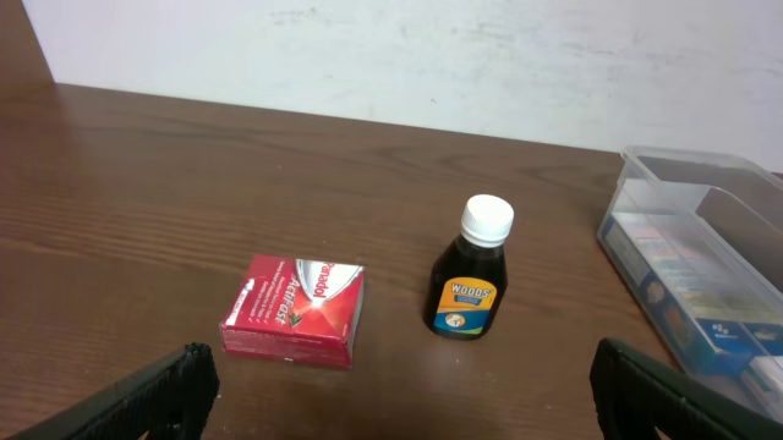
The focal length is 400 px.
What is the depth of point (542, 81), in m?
0.553
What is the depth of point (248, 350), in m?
0.267
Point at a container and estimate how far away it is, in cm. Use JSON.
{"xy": [691, 225], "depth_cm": 29.0}
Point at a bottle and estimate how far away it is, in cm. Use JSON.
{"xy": [469, 280], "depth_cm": 26.2}
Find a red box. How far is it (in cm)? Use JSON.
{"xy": [291, 318], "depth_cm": 26.1}
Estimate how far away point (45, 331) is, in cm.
27.1
